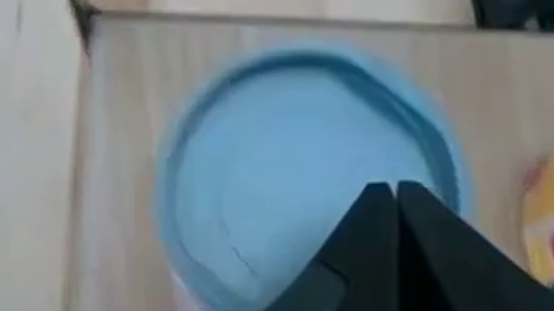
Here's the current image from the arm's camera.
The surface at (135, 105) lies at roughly 149 mm from the camera.
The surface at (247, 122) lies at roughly 133 mm from the camera.
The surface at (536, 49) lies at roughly 173 mm from the camera.
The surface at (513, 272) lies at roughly 71 mm from the camera.
